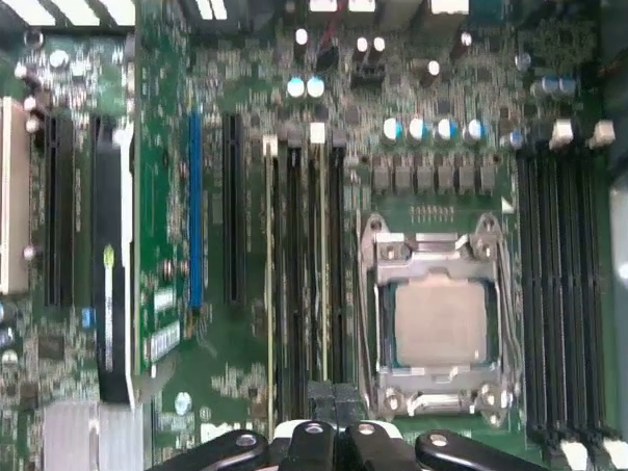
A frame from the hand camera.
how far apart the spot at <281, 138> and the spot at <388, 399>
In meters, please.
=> 0.133 meters.
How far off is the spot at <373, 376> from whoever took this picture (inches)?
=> 7.6 inches.
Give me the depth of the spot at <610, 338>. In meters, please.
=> 0.204 meters.
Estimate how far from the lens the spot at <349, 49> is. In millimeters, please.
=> 205 millimeters.
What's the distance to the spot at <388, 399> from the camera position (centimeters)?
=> 19.2 centimeters.
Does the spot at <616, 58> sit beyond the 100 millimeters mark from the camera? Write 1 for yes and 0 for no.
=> 1
